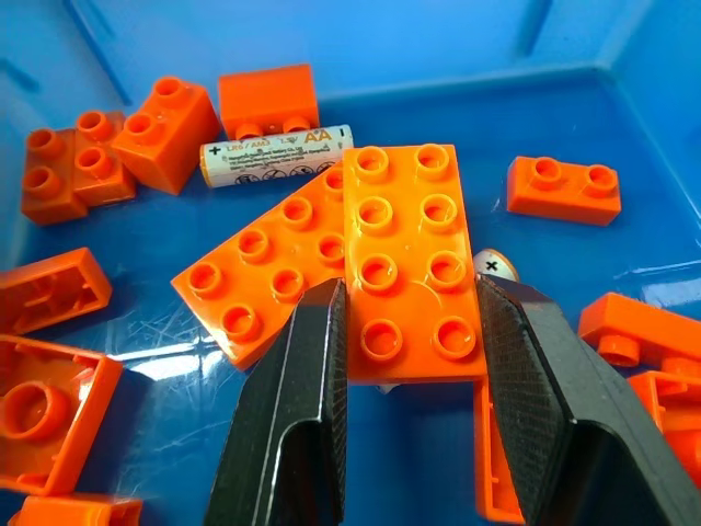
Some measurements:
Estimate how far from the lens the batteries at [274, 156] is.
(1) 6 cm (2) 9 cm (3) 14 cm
3

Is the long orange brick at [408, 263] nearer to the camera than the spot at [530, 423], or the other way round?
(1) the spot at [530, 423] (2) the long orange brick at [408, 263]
1

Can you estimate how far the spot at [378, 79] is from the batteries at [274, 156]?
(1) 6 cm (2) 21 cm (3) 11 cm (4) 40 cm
1

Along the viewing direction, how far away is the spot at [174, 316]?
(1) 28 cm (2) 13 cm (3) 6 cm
2

